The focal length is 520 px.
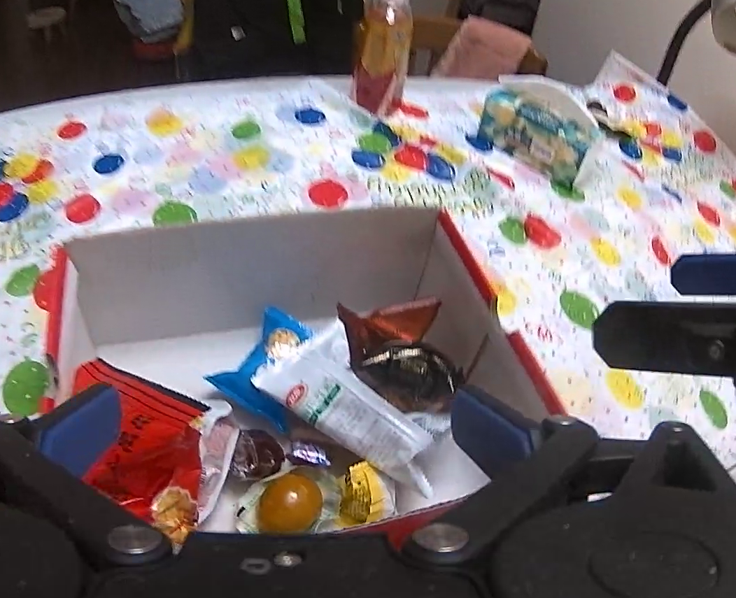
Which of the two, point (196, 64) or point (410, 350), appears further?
point (196, 64)

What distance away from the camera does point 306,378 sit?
1.089 feet

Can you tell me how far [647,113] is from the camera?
32.04 inches

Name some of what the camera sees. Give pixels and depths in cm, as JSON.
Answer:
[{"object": "tablecloth", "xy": [229, 155], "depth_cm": 57.9}]

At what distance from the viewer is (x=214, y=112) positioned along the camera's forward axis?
64.9cm

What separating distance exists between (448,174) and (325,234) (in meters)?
0.297

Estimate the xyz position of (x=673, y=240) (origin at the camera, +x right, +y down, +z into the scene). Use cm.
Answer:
(41.5, -7.0, 61.4)

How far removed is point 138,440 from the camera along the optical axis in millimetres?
235

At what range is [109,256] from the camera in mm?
321

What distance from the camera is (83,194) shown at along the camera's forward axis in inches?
19.40

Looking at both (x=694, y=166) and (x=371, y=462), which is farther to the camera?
(x=694, y=166)

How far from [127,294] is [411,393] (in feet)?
0.690

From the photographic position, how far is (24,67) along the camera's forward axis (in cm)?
217.8

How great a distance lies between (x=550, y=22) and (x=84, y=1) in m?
3.011

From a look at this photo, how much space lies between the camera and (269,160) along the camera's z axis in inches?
23.03

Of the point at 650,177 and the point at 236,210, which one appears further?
the point at 650,177

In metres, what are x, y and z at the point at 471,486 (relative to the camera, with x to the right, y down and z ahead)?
(0.076, 0.133, 0.351)

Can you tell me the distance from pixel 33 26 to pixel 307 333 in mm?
3291
